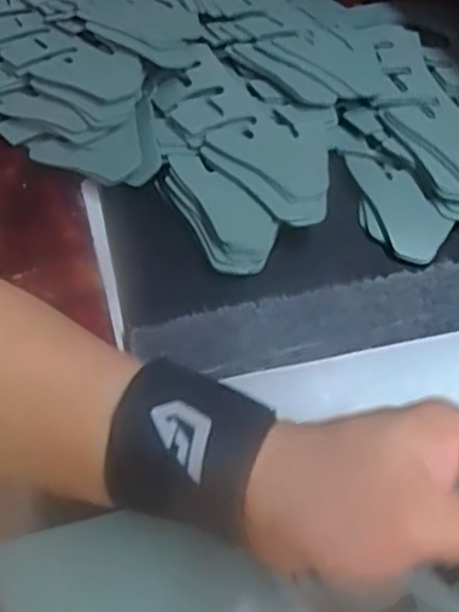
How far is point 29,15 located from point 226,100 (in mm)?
164

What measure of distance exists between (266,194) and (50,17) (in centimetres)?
20.7

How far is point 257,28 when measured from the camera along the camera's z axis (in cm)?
47.7

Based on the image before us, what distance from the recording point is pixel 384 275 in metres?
0.45

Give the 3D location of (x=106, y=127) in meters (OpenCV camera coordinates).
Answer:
(-0.079, -0.115, 0.446)

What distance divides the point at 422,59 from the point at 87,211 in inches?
10.14

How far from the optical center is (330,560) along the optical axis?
258 millimetres

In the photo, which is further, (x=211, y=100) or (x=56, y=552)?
(x=211, y=100)

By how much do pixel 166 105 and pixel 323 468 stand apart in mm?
281

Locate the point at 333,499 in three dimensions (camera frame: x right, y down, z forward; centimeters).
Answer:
(3.2, 5.8, 25.1)

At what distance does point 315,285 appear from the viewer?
443 mm

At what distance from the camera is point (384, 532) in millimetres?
249

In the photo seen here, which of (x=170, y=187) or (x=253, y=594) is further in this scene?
(x=170, y=187)

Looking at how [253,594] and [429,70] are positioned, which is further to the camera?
[429,70]

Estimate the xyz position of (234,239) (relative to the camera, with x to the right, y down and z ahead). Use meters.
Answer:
(0.003, -0.041, 0.428)

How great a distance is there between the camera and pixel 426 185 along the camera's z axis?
45.8 centimetres

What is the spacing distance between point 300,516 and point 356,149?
286mm

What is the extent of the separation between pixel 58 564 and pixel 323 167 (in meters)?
0.26

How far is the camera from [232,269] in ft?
1.42

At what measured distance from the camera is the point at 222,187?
1.437 ft

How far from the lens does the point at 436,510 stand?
246 millimetres
